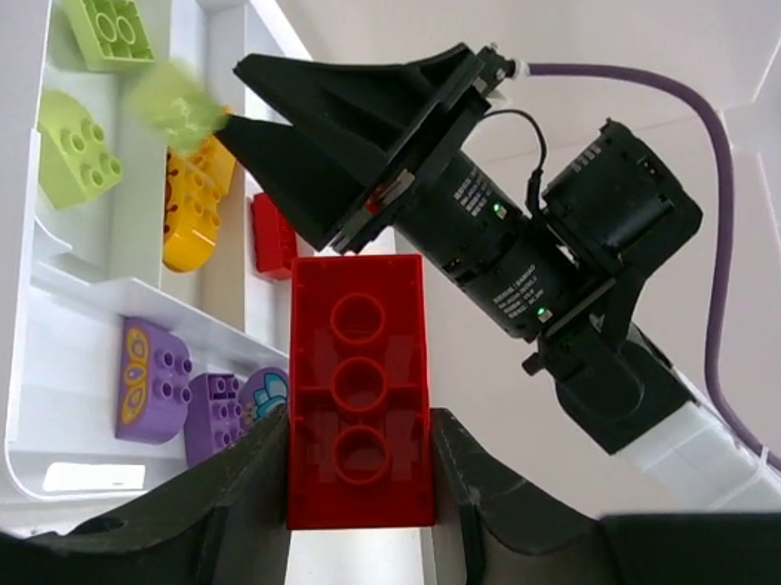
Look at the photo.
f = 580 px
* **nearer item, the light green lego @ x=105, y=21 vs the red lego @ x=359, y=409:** red lego
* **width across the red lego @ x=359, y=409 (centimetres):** 3.2
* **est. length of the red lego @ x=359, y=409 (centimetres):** 6.6
